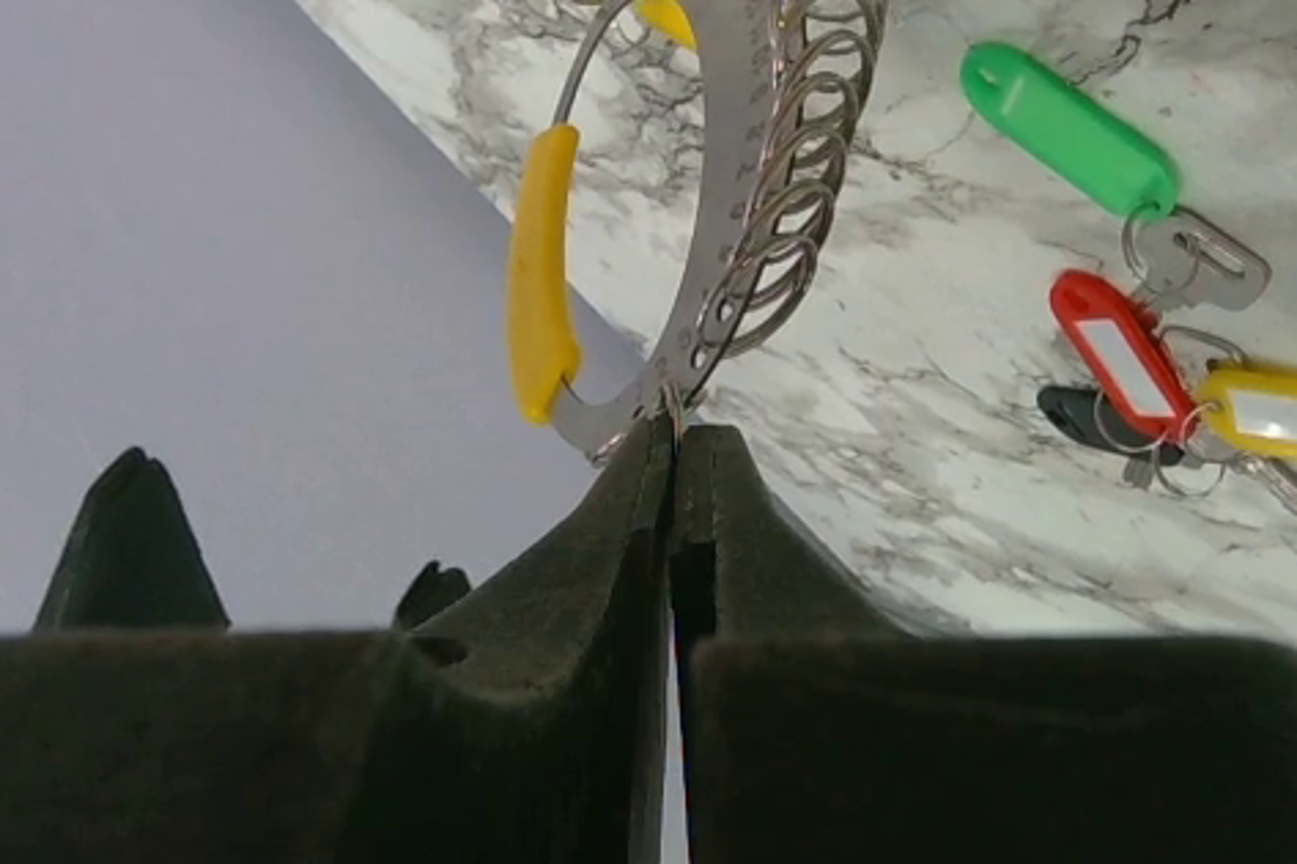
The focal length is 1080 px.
Prompt: A vertical line starts at the photo's centre and slides sideways. To cross the green-tagged key seen at (1087, 144) before reaching a side edge, which way should it slide, right or left?
Response: right

Prompt: To keep the green-tagged key seen at (1087, 144) in the shot while discarding one half, left or right, which half goes?
Response: left

